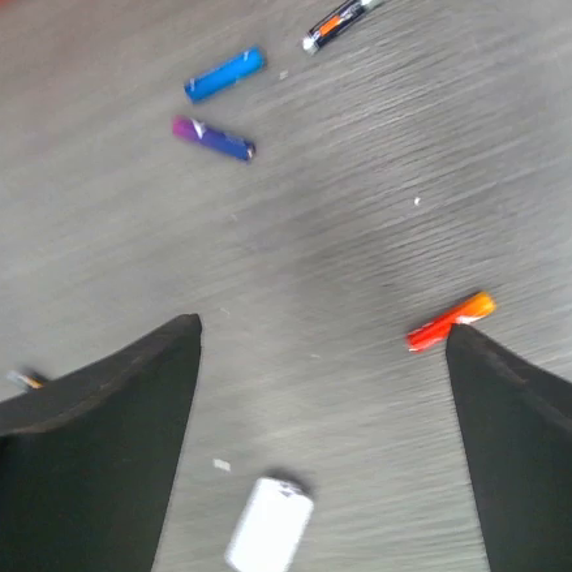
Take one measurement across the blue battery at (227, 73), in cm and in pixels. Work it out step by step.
Real span ≈ 4.2 cm
Opposite edges: (188, 94), (262, 55)
Apparent span = √((262 - 188)² + (94 - 55)²) = 84 px
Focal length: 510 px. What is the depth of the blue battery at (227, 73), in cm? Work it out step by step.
Distance = focal length × real span / apparent span = 510 × 4.2 / 84 = 25.5 cm
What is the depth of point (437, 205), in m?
0.24
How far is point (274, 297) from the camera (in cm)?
25.9
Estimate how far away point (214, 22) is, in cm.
25.5
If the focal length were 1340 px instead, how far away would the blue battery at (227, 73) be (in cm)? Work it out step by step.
Distance = focal length × real span / apparent span = 1340 × 4.2 / 84 = 67.0 cm
